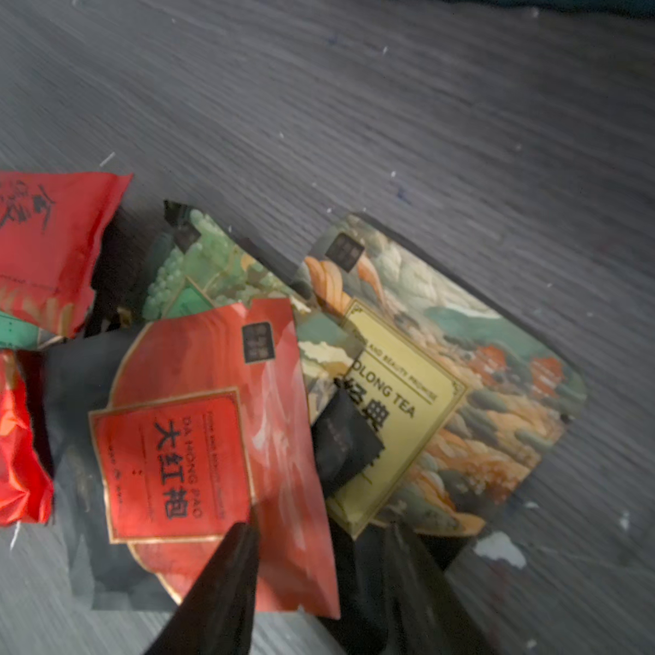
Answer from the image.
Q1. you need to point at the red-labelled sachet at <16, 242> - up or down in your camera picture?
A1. In this camera frame, the fingers aim at the red-labelled sachet at <16, 242> once they move up.

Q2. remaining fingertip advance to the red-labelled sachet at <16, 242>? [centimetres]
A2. Looking down the gripper's axis, the fingertips are behind the red-labelled sachet at <16, 242> by 6.3 centimetres.

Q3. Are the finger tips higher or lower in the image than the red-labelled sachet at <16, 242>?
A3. In the image, the finger tips appear lower than the red-labelled sachet at <16, 242>.

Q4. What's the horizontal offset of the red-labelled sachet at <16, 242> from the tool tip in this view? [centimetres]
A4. Seen from the wrist camera, the red-labelled sachet at <16, 242> is offset from the fingertips by 11.1 centimetres left.

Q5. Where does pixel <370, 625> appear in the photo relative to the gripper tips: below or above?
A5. Pixel <370, 625> appears below the gripper tips in the photo.

